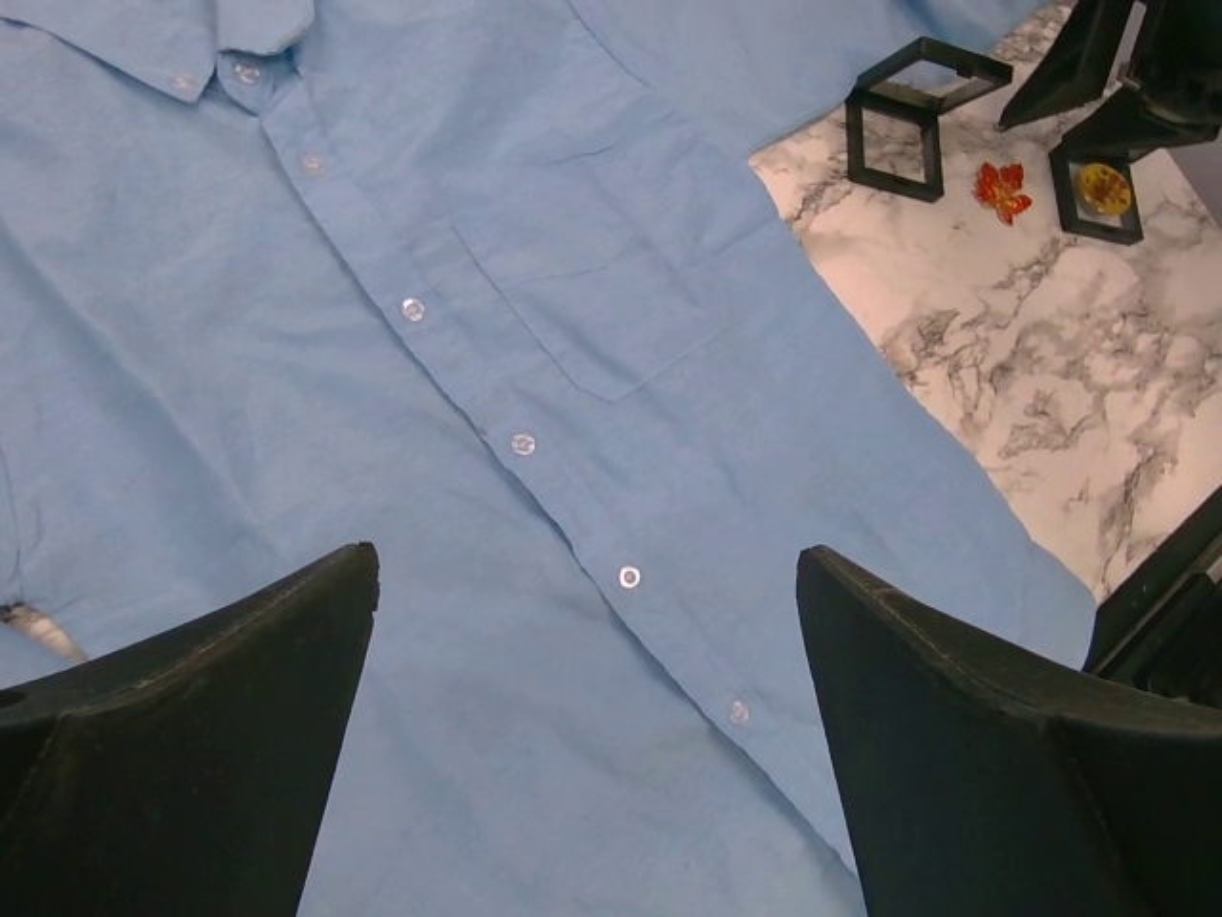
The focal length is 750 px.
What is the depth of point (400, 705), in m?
0.330
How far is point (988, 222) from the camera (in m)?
0.524
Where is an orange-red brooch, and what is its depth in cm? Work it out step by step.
Pixel: (999, 186)
Edge pixels: (982, 166), (1026, 209)
Size in the image = sqrt((1026 - 982)^2 + (209 - 166)^2) = 62 px
True size ≈ 4.5 cm
Distance = focal length * true size / size in the image = 750 * 4.5 / 62 = 54.4 cm
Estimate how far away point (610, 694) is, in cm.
36.1
